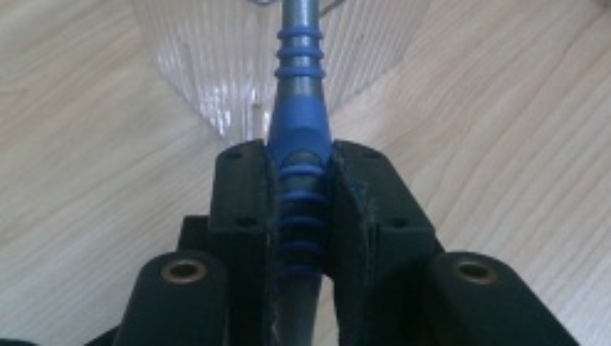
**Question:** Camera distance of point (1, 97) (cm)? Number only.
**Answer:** 23.2

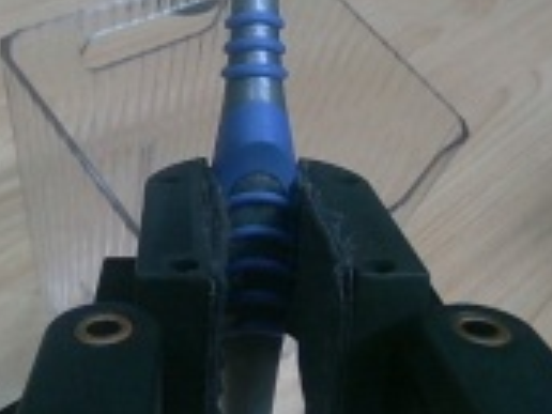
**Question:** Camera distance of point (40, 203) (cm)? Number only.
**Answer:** 20.6

